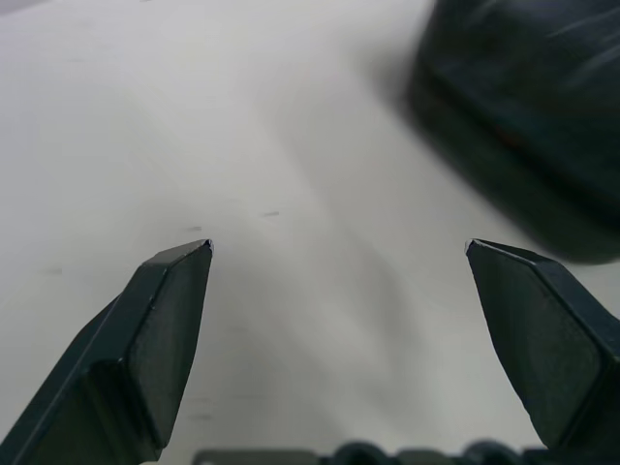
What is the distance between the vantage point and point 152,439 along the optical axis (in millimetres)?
67

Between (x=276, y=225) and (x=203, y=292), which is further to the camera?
(x=276, y=225)

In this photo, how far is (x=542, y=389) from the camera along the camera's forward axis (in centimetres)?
7.1

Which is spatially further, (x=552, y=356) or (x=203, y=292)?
(x=203, y=292)

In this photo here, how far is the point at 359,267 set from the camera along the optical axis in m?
0.14

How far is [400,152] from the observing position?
175 mm

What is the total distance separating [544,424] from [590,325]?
0.02 meters

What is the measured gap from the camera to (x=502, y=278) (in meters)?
0.09

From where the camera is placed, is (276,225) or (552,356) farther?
(276,225)

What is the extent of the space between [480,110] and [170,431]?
0.15m

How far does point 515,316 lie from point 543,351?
0.01 meters

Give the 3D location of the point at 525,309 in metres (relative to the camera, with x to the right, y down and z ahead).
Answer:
(0.043, 0.015, 0.076)

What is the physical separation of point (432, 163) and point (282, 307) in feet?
0.32

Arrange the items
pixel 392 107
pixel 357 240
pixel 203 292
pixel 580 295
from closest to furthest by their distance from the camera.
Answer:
1. pixel 580 295
2. pixel 203 292
3. pixel 357 240
4. pixel 392 107

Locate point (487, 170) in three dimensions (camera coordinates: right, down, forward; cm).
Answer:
(7.6, -2.7, 16.4)

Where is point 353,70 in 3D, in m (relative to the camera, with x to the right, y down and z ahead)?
(0.022, -0.083, 0.193)

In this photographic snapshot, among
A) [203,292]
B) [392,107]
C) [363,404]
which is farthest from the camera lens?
[392,107]

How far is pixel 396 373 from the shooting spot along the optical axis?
0.413 ft

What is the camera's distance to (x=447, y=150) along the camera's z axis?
0.569 ft

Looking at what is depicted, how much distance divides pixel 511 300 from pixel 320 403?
0.07 metres

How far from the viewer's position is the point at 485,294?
95mm

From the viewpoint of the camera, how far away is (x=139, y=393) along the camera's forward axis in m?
0.06

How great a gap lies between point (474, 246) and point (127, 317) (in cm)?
8.5
